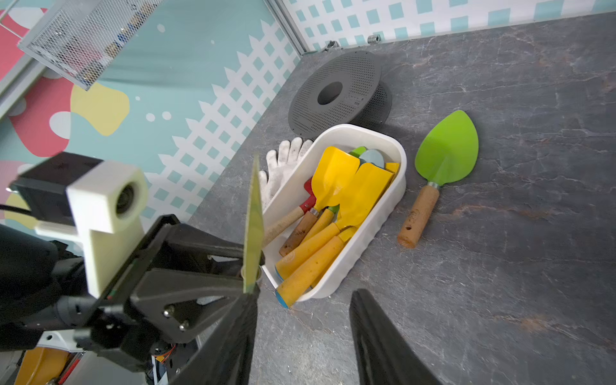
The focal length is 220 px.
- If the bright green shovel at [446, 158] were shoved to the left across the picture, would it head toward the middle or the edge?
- The middle
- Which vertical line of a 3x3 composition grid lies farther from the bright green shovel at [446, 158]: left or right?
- Left
